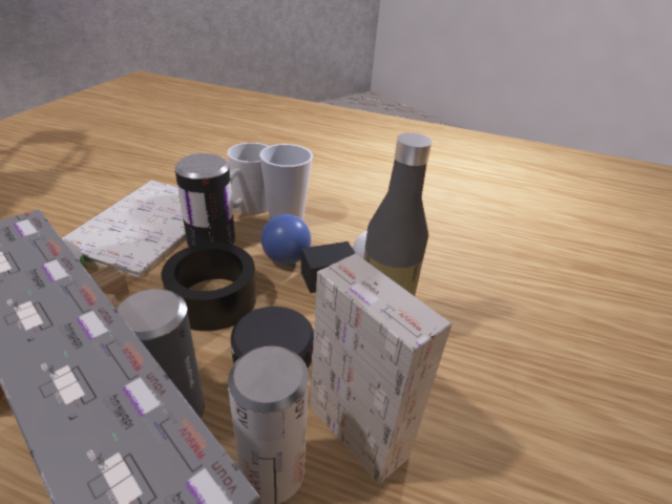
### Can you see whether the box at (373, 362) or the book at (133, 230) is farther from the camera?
The book.

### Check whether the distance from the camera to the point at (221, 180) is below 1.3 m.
Yes.

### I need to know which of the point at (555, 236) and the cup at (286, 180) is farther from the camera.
The point at (555, 236).

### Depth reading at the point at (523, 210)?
About 0.758 m.

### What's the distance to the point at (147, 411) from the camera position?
About 0.199 m.

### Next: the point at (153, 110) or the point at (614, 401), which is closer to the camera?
The point at (614, 401).

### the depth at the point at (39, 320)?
About 0.237 m.

